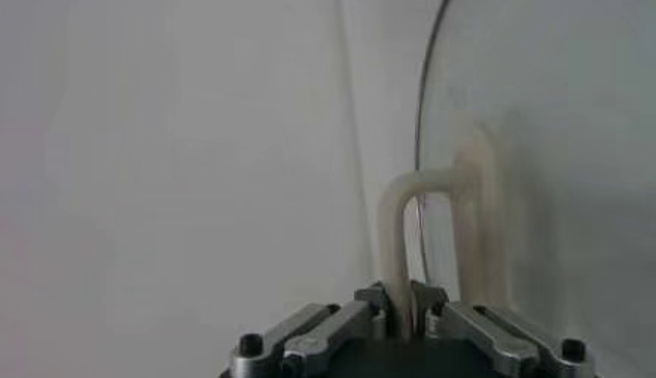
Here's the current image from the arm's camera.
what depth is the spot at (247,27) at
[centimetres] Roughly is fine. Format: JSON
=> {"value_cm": 54}
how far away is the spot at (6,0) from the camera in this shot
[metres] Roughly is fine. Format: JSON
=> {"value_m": 0.51}
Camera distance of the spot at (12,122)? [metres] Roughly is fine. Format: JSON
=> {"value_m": 0.51}
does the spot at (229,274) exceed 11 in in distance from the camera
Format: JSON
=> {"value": true}
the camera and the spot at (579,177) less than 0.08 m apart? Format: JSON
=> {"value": false}
